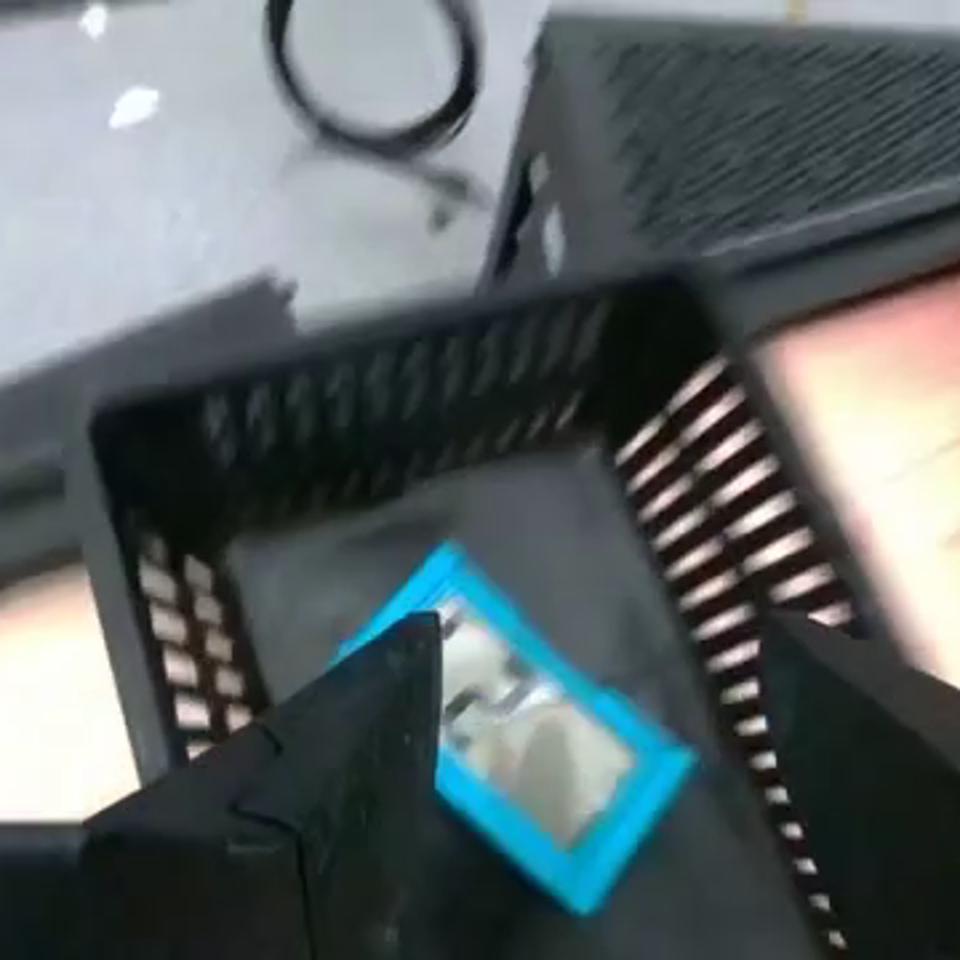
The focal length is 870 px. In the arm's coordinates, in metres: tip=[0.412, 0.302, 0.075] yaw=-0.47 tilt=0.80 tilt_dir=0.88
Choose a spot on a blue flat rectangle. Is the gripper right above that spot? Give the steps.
Blue flat rectangle: pixel (524, 734)
Where the gripper would land: (511, 710)
Error right in the picture ~ 0.002 m
Error up in the picture ~ -0.004 m
Picture right, in the arm's axes = (cos(yaw), sin(yaw)) = (cos(-0.47), sin(-0.47)) = (0.892, -0.453)
Picture up, in the arm's axes = (-sin(yaw), cos(yaw)) = (0.453, 0.892)
Move = error right * picture right + error up * picture up = 0.002 * (0.892, -0.453) + (-0.004) * (0.453, 0.892) = (0.000, -0.004) m
New position = tip + move = (0.412, 0.302) + (0.000, -0.004) = (0.412, 0.298) m
Length of the move = sqrt(0.000**2 + (-0.004)**2) = 0.004 m
Lined up (within 0.02 m)? 0.004 < 0.02, so yes
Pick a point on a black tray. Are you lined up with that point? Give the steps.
Black tray: pixel (190, 438)
Where the gripper would land: (511, 710)
Error right in the picture ~ -0.057 m
Error up in the picture ~ 0.036 m
Picture right, in the arm's axes = (cos(yaw), sin(yaw)) = (cos(-0.47), sin(-0.47)) = (0.892, -0.453)
Picture up, in the arm's axes = (-sin(yaw), cos(yaw)) = (0.453, 0.892)
Move = error right * picture right + error up * picture up = -0.057 * (0.892, -0.453) + 0.036 * (0.453, 0.892) = (-0.035, 0.058) m
New position = tip + move = (0.412, 0.302) + (-0.035, 0.058) = (0.377, 0.360) m
Length of the move = sqrt((-0.035)**2 + 0.058**2) = 0.068 m
Lined up (within 0.02 m)? 0.068 >= 0.02, so no
